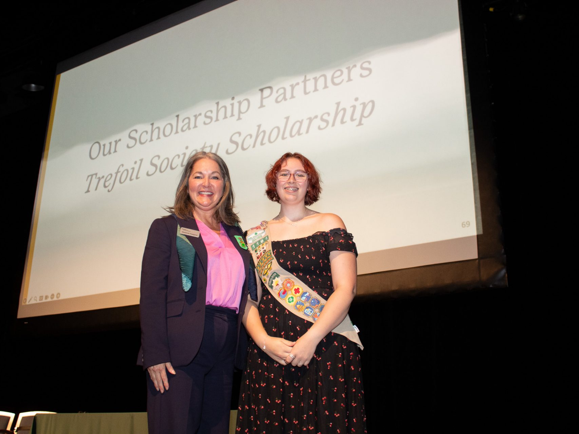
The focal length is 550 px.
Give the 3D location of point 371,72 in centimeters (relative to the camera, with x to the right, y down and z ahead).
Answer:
(41, -73, 280)

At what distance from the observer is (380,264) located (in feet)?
8.46

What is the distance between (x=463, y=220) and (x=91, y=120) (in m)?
2.69

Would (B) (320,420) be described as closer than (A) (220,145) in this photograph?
Yes

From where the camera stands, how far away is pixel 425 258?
8.06ft

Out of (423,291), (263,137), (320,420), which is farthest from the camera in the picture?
(263,137)

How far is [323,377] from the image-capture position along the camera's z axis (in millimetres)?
1803

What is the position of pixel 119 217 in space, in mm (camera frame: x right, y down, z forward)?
(-1054, 0, 3474)

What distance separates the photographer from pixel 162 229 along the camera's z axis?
1929 mm

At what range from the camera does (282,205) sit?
2.12 meters

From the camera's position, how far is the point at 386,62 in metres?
2.75

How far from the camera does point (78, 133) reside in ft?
12.8

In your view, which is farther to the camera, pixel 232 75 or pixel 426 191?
pixel 232 75

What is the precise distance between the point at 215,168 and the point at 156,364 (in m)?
0.75

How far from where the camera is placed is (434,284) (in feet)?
7.98

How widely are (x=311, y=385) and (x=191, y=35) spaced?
2590 millimetres

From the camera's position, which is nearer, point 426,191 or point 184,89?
point 426,191

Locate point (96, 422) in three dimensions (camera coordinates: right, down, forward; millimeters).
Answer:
(-965, 1033, 2809)

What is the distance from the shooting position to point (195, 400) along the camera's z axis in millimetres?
1794

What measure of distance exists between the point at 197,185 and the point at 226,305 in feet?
1.54

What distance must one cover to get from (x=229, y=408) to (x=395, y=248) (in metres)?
1.07

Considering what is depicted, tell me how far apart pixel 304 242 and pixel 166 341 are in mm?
570

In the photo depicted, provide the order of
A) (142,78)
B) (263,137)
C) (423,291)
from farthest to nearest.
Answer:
(142,78) > (263,137) > (423,291)
